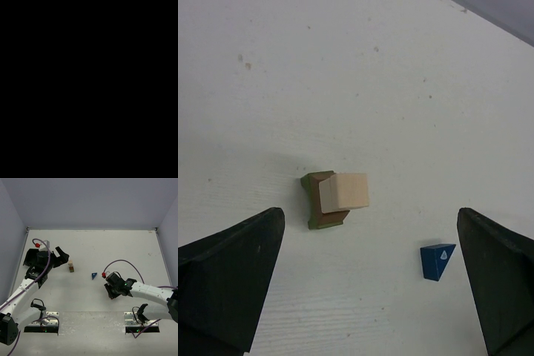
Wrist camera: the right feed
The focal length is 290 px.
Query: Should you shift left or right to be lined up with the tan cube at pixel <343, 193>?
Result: Left
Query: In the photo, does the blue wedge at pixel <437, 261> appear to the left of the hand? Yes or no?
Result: No
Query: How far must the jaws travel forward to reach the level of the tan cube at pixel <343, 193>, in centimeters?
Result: 7 cm
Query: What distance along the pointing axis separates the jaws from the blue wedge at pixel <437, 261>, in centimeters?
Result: 9 cm
